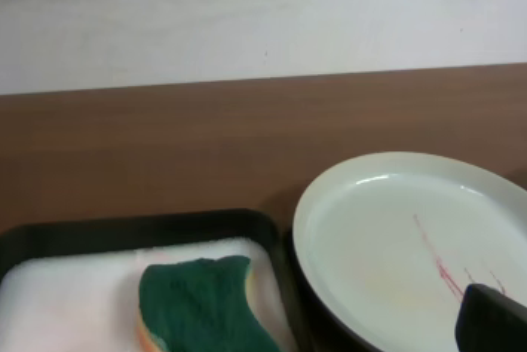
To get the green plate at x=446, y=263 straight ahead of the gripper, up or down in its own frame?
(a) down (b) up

a

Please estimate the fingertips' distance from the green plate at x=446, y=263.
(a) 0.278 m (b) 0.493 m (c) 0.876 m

a

